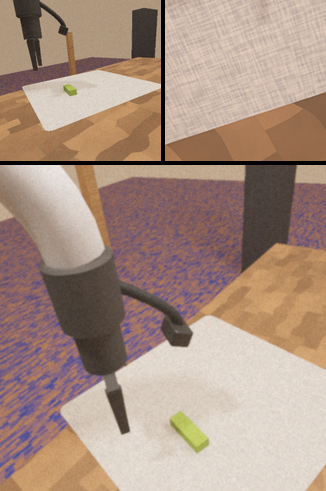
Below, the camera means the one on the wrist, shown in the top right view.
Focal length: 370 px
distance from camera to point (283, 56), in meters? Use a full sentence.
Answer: Judging by eye, point (283, 56) is 0.217m from the camera.
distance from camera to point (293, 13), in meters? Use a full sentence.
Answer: Judging by eye, point (293, 13) is 0.205m from the camera.
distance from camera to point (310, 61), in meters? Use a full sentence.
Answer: Judging by eye, point (310, 61) is 0.221m from the camera.
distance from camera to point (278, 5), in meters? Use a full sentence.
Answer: Judging by eye, point (278, 5) is 0.201m from the camera.
